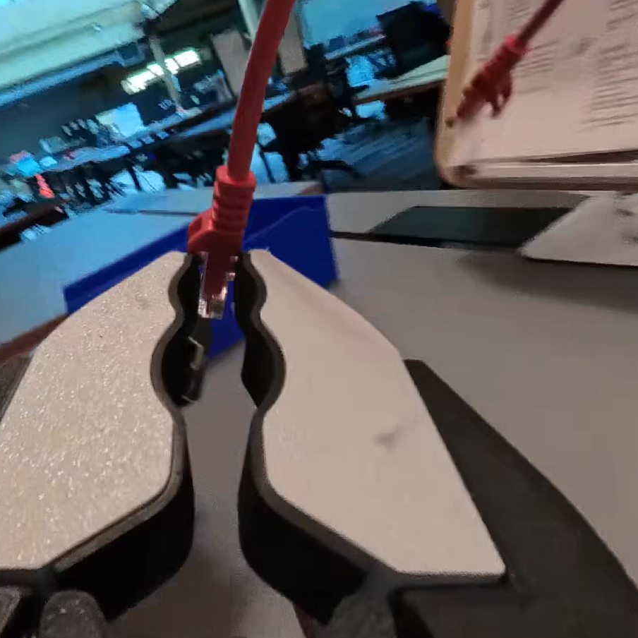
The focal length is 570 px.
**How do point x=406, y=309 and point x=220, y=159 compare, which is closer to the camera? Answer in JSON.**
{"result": "point x=406, y=309"}

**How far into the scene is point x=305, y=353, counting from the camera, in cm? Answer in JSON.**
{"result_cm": 9.7}

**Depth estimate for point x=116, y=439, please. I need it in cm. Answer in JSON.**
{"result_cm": 7.6}

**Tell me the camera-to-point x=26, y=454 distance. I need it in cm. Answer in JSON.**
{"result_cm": 7.2}

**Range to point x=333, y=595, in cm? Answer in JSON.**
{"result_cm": 7.2}

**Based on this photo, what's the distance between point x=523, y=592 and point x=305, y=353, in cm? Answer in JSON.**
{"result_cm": 4.5}

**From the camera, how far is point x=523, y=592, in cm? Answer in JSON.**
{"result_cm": 6.8}

